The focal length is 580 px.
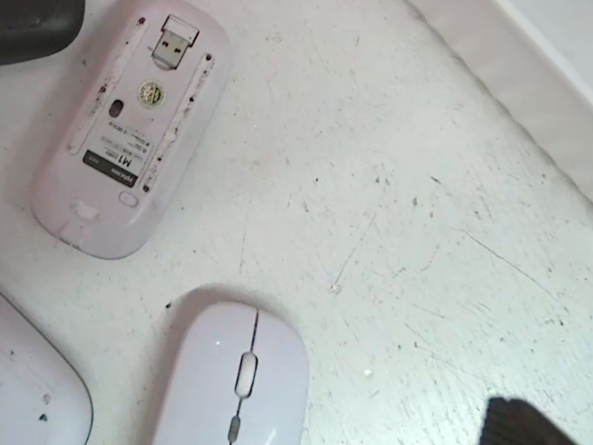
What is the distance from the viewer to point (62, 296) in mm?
251

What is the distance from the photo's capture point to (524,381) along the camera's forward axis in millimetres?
299

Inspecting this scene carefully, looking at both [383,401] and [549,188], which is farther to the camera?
[549,188]

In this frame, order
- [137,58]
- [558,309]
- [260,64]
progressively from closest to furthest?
[137,58], [260,64], [558,309]

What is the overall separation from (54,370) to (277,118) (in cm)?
13.9

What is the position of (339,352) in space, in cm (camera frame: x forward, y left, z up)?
(27.8, -1.7, -5.1)

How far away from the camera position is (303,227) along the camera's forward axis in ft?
0.912

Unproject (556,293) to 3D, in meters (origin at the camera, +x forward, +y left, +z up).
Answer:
(0.307, -0.122, -0.028)

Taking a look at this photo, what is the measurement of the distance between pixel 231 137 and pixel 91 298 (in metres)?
0.091

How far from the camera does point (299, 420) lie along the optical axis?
25.2 cm

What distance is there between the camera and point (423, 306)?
290mm

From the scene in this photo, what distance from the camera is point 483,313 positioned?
0.297 metres

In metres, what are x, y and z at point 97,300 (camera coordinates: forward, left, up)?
(0.254, 0.087, -0.030)

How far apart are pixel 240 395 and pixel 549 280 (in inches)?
6.32

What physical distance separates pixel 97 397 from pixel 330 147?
0.145 m

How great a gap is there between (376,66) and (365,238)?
80mm

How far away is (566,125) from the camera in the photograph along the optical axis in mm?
278

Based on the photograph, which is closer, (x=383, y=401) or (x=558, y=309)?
(x=383, y=401)

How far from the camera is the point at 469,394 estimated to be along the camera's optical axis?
29.2cm

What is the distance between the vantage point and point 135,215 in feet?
0.774

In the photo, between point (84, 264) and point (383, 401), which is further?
point (383, 401)

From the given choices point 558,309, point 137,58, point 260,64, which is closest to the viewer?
point 137,58

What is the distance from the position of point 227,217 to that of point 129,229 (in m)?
0.050
